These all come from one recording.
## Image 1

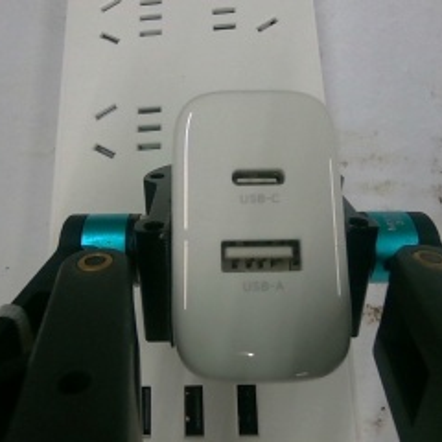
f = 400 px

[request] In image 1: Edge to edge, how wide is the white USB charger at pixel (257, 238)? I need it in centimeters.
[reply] I'd say 3.4 centimetres.
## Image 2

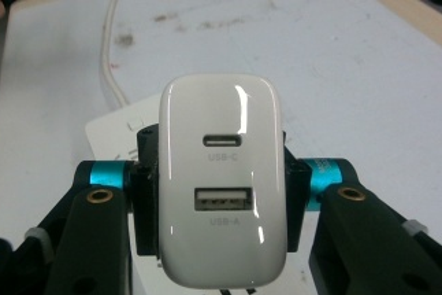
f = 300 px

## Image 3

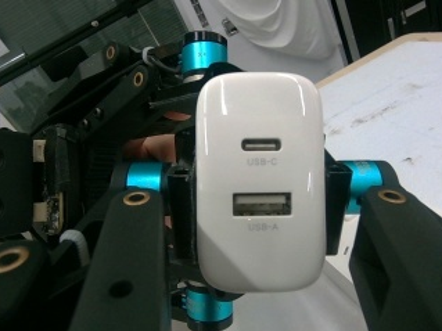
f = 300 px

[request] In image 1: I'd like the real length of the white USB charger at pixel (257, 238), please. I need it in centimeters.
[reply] Roughly 5.9 centimetres.
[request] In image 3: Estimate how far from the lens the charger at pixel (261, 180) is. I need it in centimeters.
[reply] Depth: 7.8 centimetres.
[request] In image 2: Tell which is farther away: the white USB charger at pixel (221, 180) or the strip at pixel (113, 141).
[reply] The strip is the farther one.
